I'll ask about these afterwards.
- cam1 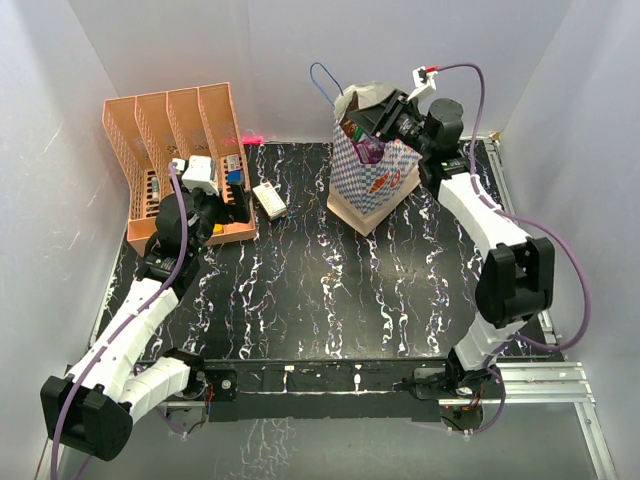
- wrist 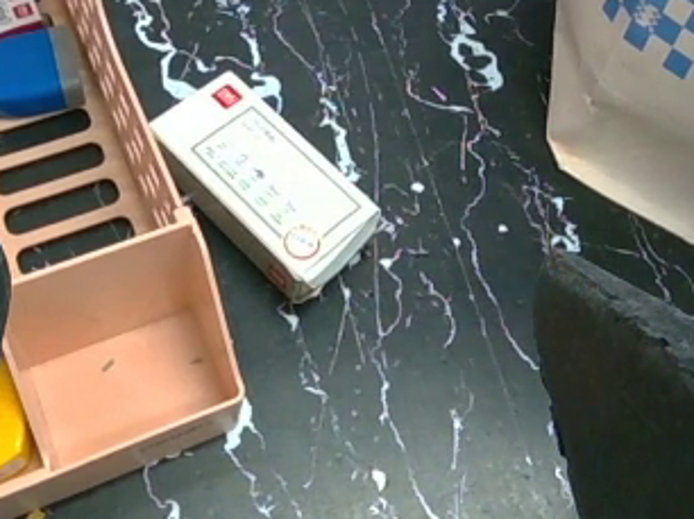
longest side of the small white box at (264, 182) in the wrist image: 119mm.
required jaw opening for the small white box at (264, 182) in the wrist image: 59mm.
